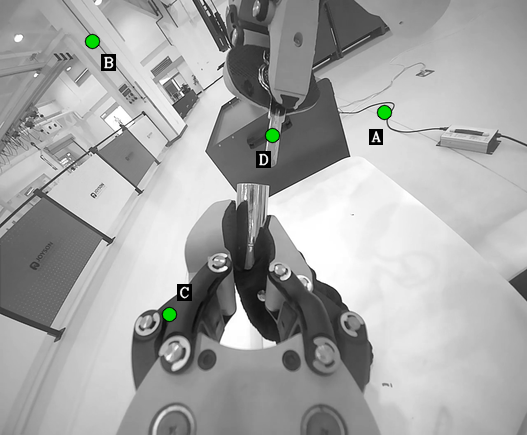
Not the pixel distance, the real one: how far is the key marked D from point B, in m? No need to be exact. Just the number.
6.3
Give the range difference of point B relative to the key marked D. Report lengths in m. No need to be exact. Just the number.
3.7
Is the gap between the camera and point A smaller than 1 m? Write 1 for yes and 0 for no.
0
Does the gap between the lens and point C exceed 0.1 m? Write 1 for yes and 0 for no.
0
